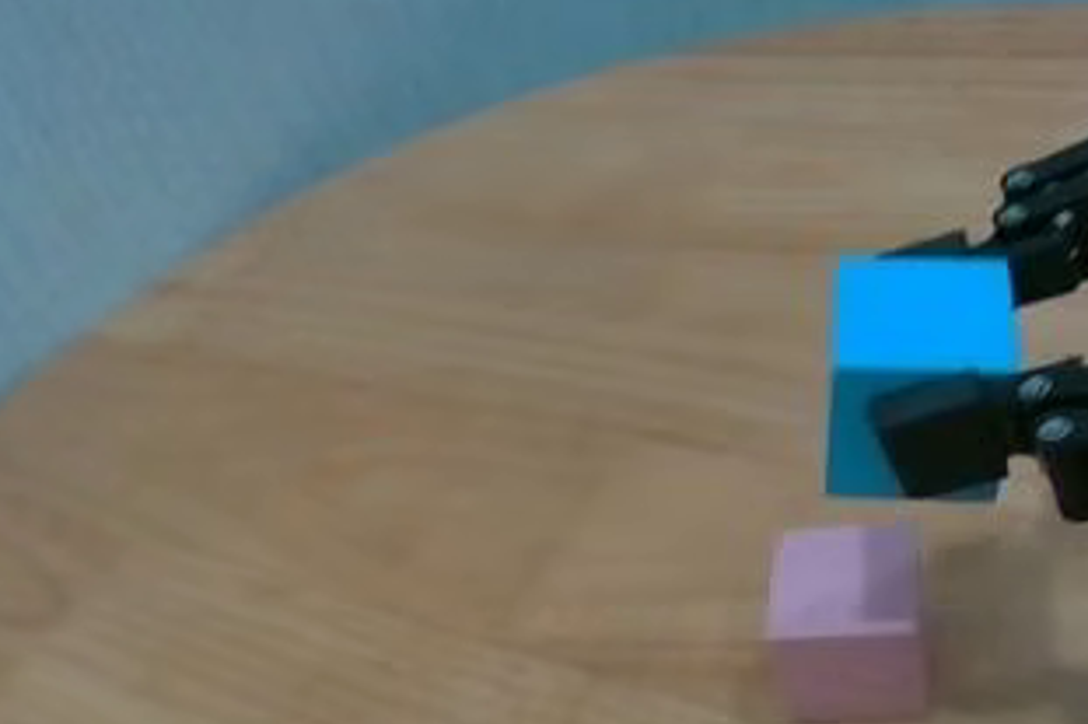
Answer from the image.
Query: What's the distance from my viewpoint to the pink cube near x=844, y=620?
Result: That's 27.7 centimetres.
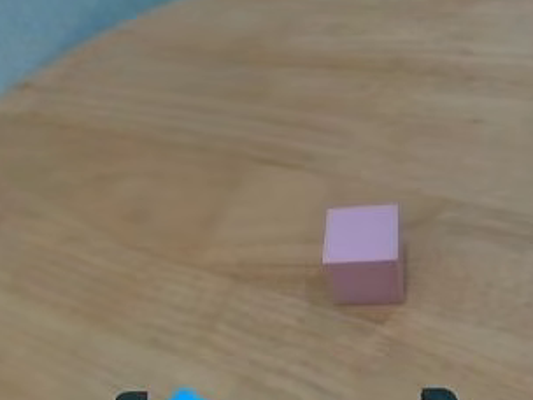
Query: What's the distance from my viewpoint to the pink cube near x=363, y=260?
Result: That's 27.5 centimetres.
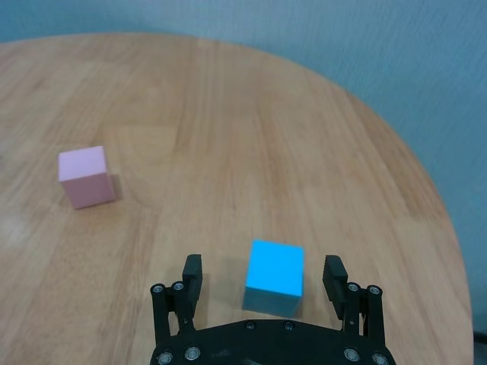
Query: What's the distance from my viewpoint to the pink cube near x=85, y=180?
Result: That's 20.5 centimetres.
